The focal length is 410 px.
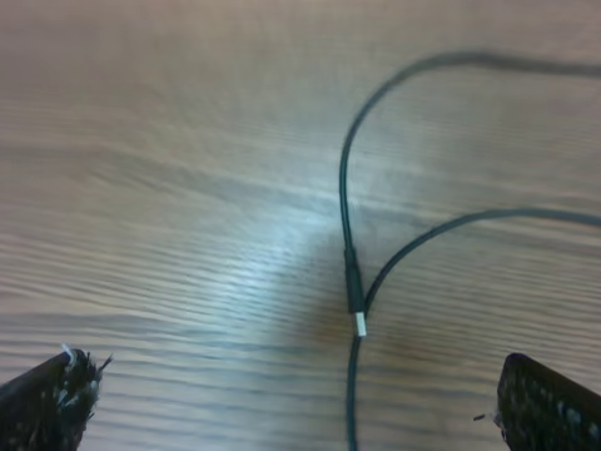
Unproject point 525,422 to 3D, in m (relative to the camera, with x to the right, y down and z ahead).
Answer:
(0.047, 0.041, 0.084)

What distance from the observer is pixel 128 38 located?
0.265 meters

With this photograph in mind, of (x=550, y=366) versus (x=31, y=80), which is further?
(x=31, y=80)

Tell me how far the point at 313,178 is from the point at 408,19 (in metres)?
0.115

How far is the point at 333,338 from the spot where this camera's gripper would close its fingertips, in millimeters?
151

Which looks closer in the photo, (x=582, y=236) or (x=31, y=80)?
(x=582, y=236)

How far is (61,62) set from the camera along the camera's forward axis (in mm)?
268

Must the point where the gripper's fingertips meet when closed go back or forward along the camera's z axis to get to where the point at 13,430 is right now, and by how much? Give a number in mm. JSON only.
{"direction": "back", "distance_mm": 29}

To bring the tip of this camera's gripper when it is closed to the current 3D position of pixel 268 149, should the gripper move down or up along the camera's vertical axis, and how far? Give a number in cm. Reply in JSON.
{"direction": "up", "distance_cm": 8.1}

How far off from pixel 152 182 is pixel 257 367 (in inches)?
5.21

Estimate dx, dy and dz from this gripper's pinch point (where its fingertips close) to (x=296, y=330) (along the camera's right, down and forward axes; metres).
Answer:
(-0.003, 0.028, 0.149)

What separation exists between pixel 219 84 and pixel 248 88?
0.74 inches

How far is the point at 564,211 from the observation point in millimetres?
233

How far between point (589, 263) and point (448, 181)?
0.092 meters

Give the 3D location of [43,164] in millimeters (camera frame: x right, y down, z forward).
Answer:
(-169, -40, 265)

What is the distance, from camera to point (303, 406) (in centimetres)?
24.0

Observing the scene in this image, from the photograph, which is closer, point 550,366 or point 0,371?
point 550,366

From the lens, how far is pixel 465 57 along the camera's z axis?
24.4 cm

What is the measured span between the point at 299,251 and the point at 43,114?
0.193 m

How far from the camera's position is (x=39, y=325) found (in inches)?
10.20

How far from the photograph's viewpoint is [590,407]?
67 mm

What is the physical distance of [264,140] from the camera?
25.2 cm

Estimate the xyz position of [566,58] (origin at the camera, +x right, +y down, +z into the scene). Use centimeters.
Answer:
(15.8, -10.0, 23.8)

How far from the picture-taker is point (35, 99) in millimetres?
269

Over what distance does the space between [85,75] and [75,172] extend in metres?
0.064
